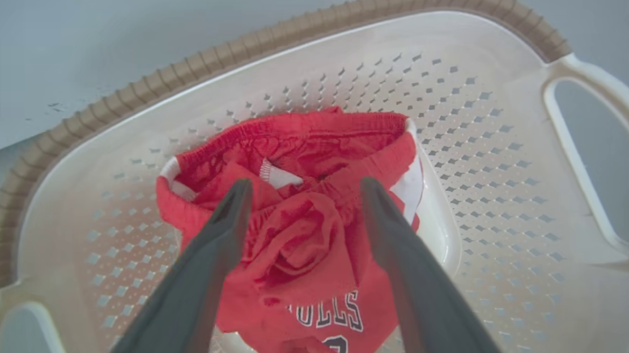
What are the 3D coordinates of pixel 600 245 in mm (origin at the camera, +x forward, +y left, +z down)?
(165, -176, 43)

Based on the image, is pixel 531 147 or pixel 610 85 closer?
pixel 610 85

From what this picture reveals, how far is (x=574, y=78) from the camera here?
14.5cm

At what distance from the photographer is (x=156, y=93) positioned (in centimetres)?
11.8

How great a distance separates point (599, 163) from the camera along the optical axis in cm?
28.2

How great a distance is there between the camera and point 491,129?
21.1 centimetres

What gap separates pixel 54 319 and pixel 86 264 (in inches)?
1.13

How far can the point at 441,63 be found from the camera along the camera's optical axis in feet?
0.584

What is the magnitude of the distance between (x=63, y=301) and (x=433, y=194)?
28.5 cm

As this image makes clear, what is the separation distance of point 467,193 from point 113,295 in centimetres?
28.1

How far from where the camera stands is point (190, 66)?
0.380ft

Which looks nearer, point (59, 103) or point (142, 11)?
point (142, 11)

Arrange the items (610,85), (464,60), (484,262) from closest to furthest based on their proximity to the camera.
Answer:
1. (610,85)
2. (464,60)
3. (484,262)

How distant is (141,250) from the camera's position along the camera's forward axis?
0.175 m

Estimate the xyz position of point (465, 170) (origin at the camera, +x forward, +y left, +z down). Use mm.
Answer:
(253, -138, -6)

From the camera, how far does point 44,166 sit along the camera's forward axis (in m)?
0.113

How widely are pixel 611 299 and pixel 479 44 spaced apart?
173 millimetres

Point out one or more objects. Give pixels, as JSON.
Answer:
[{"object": "fabric", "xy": [302, 257]}]
